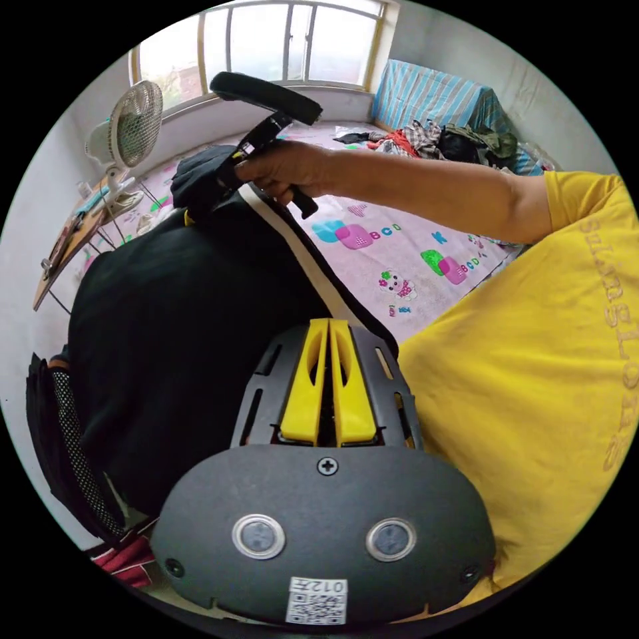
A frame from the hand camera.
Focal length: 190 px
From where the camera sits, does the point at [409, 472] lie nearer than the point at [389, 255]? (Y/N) Y
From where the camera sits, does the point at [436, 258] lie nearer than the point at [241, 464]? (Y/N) N
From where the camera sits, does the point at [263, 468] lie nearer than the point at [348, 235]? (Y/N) Y
